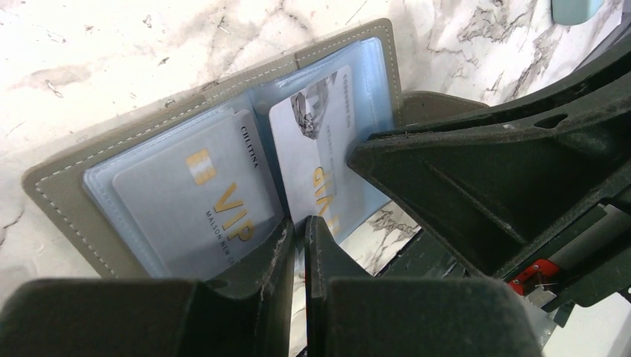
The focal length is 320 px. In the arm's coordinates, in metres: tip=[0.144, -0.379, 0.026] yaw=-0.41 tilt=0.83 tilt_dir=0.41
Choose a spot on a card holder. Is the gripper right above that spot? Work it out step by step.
Card holder: at (71, 187)
Spot straight below the gripper: (286, 213)
Error right in the image ≈ -0.082 m
Error up in the image ≈ 0.030 m
Image right, in the arm's axes = (cos(yaw), sin(yaw)) = (cos(-0.41), sin(-0.41)) = (0.917, -0.399)
Image up, in the arm's axes = (-sin(yaw), cos(yaw)) = (0.399, 0.917)
Move = error right × image right + error up × image up = -0.082 × (0.917, -0.399) + 0.030 × (0.399, 0.917) = (-0.063, 0.060) m
Goal = tip + move = (0.144, -0.379) + (-0.063, 0.060) = (0.081, -0.319) m
Distance to move = √((-0.063)² + 0.060²) = 0.087 m
Lined up (within 0.02 m)? 0.087 ≥ 0.02, so no
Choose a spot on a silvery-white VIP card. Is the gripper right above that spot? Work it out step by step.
Silvery-white VIP card: at (196, 193)
Spot straight below the gripper: (286, 213)
Error right in the image ≈ -0.046 m
Error up in the image ≈ 0.023 m
Image right, in the arm's axes = (cos(yaw), sin(yaw)) = (cos(-0.41), sin(-0.41)) = (0.917, -0.399)
Image up, in the arm's axes = (-sin(yaw), cos(yaw)) = (0.399, 0.917)
Move = error right × image right + error up × image up = -0.046 × (0.917, -0.399) + 0.023 × (0.399, 0.917) = (-0.033, 0.039) m
Goal = tip + move = (0.144, -0.379) + (-0.033, 0.039) = (0.111, -0.340) m
Distance to move = √((-0.033)² + 0.039²) = 0.051 m
Lined up (within 0.02 m)? 0.051 ≥ 0.02, so no
